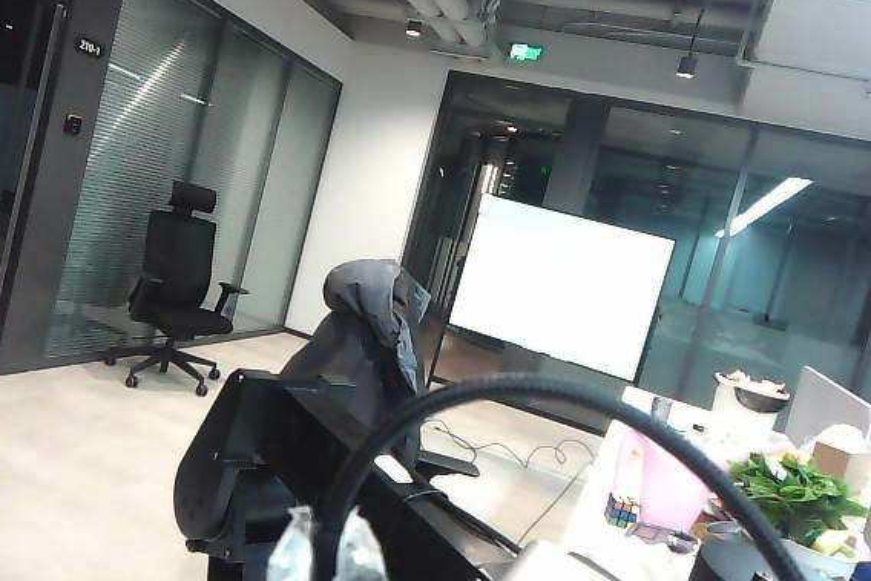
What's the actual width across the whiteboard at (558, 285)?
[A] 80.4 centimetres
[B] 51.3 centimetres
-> A
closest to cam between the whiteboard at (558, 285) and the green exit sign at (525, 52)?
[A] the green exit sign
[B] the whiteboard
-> B
